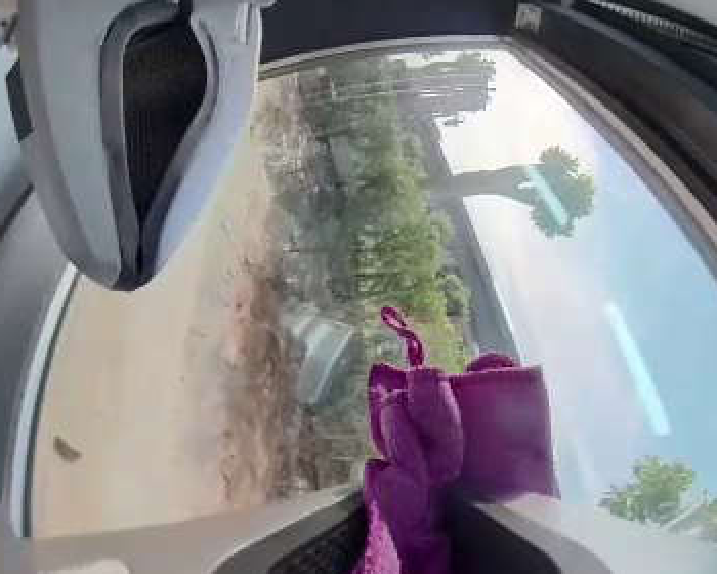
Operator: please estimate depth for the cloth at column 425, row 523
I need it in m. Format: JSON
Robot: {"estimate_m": 0.080}
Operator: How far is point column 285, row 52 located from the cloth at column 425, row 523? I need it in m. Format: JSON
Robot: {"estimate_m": 0.617}
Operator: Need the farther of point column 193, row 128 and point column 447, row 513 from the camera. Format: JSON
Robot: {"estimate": "point column 193, row 128"}
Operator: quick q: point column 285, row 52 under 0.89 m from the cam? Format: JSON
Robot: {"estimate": true}
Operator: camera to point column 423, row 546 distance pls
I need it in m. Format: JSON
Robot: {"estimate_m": 0.075}
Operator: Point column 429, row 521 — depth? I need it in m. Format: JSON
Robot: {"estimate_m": 0.080}
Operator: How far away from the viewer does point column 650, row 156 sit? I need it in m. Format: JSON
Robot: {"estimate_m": 0.215}
